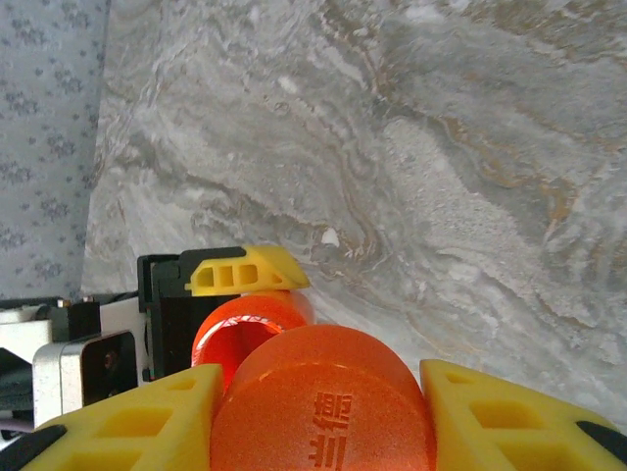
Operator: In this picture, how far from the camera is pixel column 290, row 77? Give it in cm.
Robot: It's 42.4 centimeters away.
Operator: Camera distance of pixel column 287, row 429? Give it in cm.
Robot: Pixel column 287, row 429 sits about 8.0 centimeters away.
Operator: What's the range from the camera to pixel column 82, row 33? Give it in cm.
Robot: It's 69.0 centimeters away.
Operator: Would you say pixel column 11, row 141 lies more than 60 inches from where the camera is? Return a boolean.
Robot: false
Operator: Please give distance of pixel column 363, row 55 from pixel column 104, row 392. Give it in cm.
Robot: Just about 34.8 centimeters.
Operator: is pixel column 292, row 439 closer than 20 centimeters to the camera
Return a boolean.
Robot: true
